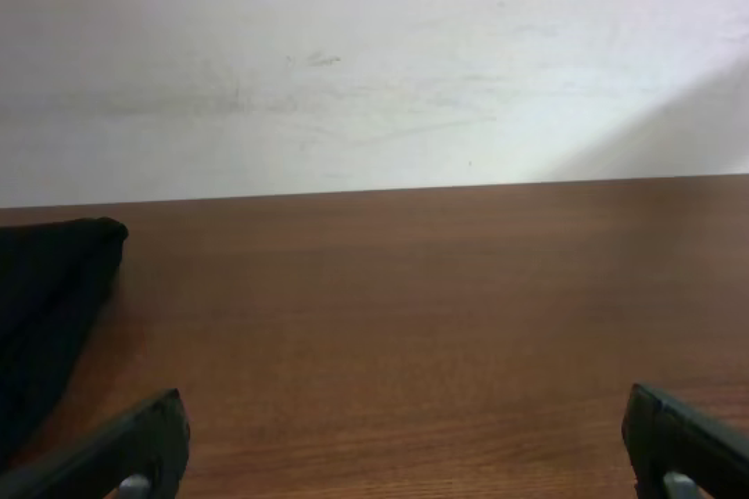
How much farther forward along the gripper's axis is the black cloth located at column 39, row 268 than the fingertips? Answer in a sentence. Along the gripper's pointing direction, the black cloth located at column 39, row 268 lies ahead of the fingertips by 21.6 centimeters.
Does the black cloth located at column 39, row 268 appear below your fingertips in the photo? No.
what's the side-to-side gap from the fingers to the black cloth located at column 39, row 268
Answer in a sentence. Compared with the fingertips, the black cloth located at column 39, row 268 sits off to the side by 27.0 centimeters to the left.
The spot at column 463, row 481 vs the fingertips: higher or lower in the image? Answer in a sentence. In the image, the spot at column 463, row 481 appears lower than the fingertips.
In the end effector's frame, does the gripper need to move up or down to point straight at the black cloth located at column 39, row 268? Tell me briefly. Shift down.
